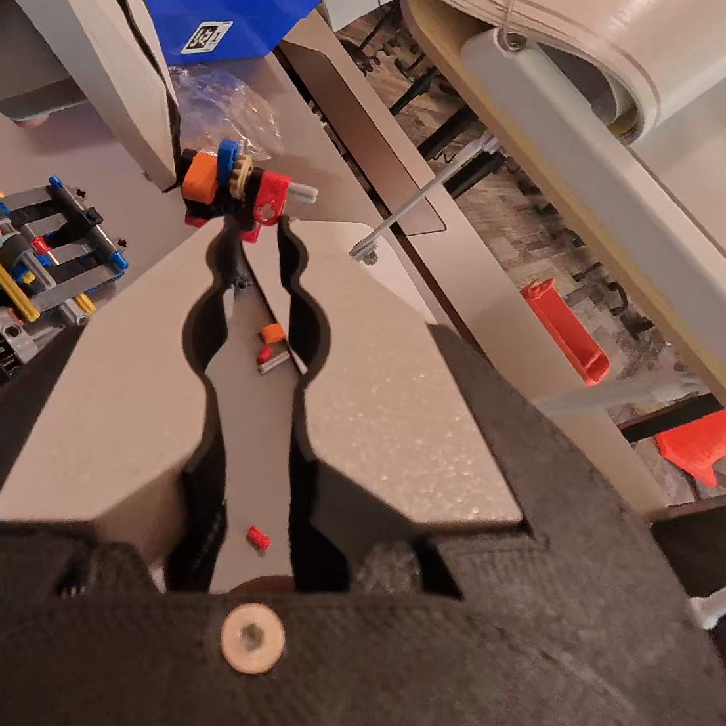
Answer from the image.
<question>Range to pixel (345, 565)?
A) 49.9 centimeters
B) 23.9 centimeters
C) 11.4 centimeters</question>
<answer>B</answer>
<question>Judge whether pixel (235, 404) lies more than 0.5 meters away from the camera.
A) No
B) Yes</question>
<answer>A</answer>
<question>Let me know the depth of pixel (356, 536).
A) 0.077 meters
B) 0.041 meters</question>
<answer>A</answer>
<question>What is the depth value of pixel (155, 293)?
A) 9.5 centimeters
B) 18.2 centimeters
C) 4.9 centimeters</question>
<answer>A</answer>
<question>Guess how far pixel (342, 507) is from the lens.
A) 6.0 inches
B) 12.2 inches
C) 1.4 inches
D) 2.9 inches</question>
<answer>D</answer>
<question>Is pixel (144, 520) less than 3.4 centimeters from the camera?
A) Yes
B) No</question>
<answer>B</answer>
